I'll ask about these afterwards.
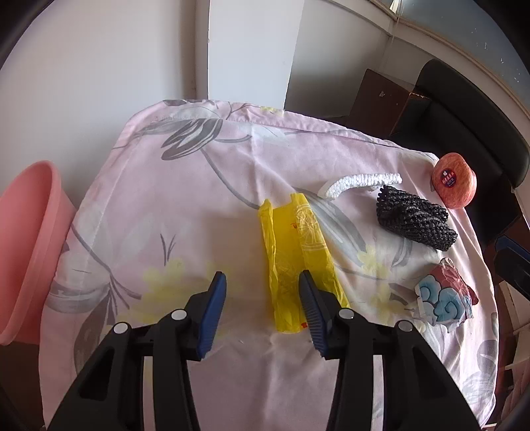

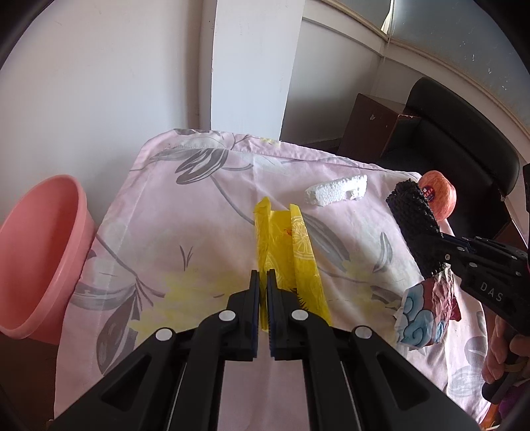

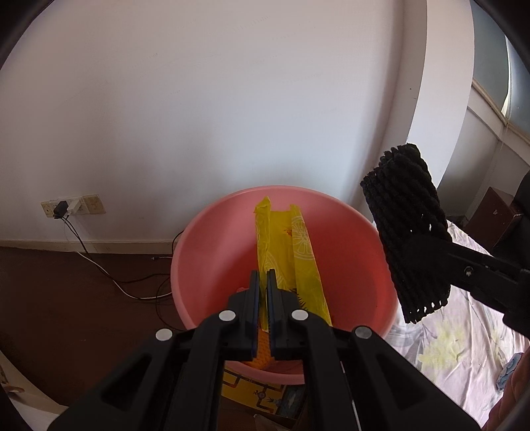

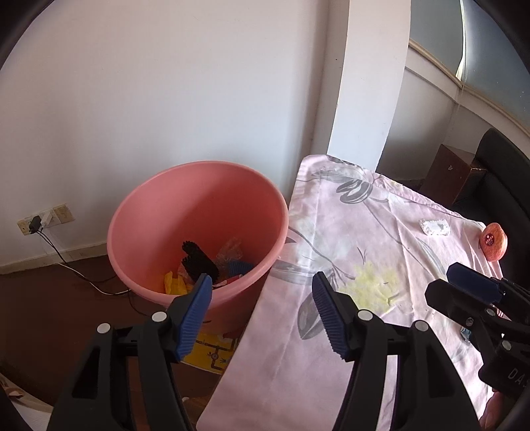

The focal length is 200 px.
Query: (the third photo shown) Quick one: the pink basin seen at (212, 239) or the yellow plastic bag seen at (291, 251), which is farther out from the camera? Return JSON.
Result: {"answer": "pink basin"}
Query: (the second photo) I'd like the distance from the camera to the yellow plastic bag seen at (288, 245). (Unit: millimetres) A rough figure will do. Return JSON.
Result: {"answer_mm": 136}
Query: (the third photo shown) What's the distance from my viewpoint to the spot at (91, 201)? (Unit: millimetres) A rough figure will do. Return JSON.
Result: {"answer_mm": 565}
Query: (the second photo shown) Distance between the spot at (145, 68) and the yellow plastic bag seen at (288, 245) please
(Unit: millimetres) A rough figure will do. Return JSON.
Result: {"answer_mm": 585}
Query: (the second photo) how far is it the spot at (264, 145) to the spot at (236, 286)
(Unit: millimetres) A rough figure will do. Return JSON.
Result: {"answer_mm": 208}
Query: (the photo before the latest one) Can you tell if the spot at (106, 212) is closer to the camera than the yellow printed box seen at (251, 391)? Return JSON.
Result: {"answer": false}
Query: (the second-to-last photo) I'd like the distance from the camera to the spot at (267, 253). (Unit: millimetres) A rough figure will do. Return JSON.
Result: {"answer_mm": 128}
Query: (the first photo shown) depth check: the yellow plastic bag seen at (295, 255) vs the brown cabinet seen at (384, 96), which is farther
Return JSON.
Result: {"answer": "brown cabinet"}
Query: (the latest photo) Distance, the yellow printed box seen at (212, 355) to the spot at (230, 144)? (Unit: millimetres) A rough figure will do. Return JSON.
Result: {"answer_mm": 587}
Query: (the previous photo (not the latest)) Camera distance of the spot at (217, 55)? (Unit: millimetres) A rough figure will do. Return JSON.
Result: {"answer_mm": 352}
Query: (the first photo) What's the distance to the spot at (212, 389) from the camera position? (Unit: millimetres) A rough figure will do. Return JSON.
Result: {"answer_mm": 90}
